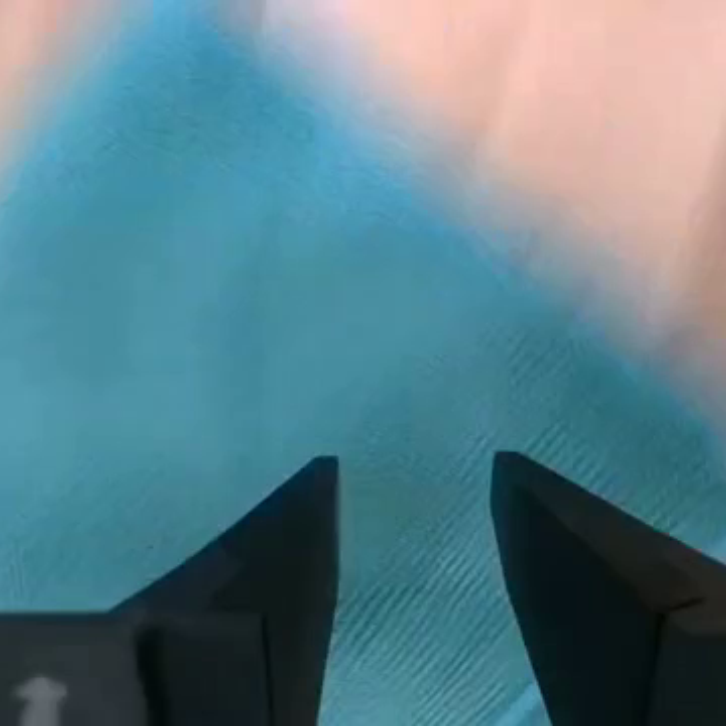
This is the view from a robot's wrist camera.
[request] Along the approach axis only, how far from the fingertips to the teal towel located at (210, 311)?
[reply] 0.020 m
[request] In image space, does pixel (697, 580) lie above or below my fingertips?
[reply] Below
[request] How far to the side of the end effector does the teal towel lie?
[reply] Left by 0.036 m
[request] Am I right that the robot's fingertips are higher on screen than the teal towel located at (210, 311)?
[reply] No
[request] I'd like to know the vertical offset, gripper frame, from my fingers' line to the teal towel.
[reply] Up by 0.024 m
